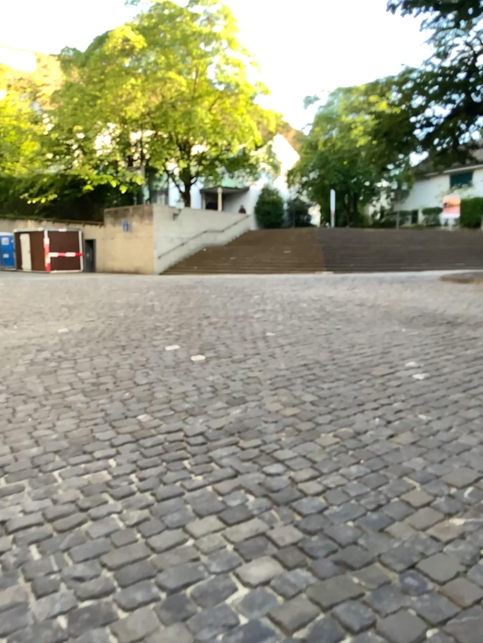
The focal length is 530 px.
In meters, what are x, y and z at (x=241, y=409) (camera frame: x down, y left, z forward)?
(0.69, -0.01, 3.82)

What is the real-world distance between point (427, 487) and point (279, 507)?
0.77 metres

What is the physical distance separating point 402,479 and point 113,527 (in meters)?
1.46

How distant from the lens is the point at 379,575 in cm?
200

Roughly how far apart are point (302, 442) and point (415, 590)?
136 centimetres

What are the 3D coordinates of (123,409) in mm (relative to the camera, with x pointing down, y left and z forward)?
(690, 851, 3832)

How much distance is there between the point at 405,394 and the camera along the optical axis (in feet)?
13.1

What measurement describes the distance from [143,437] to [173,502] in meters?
0.86

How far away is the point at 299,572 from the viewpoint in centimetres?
201

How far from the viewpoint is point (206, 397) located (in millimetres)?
4082

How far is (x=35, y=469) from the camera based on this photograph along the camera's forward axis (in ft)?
9.55

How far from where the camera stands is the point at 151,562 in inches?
82.0

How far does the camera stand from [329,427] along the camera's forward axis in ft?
11.3

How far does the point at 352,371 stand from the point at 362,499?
2.19 metres

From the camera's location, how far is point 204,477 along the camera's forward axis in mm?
2807

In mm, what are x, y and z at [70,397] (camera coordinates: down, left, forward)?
(642, 1322, 4105)

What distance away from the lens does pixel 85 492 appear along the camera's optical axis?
265cm
